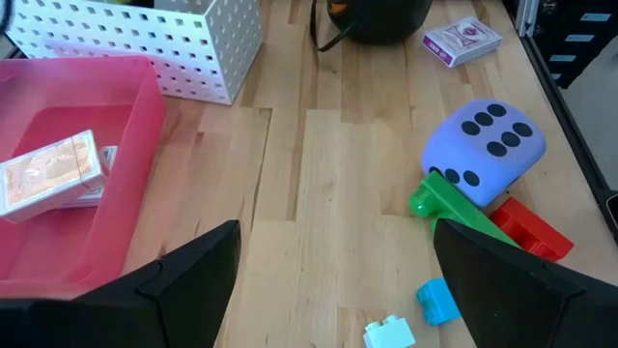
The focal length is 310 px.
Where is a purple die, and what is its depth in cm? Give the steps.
Pixel: (486, 144)
Opposite edges: (450, 181), (520, 111)
Apparent size = sqrt((520 - 450)**2 + (181 - 111)**2) = 99 px
Actual size ~ 9.1 cm
Distance from the camera = focal length * actual size / apparent size = 310 * 9.1 / 99 = 28.5 cm
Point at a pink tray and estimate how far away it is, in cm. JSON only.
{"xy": [70, 96], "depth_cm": 39.4}
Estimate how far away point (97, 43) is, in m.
0.361
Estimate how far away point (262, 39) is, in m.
0.464
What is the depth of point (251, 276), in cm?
29.1
